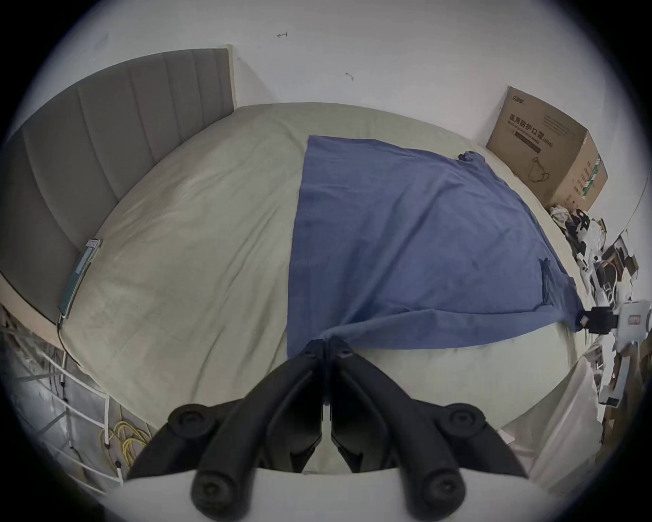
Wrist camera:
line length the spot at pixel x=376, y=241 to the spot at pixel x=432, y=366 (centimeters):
15
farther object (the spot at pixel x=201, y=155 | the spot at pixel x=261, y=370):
spot at pixel x=201, y=155
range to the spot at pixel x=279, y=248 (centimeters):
21
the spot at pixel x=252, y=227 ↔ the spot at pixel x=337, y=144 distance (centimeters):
30
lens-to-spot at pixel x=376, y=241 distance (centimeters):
22
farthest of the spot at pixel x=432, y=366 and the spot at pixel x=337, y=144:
spot at pixel x=337, y=144
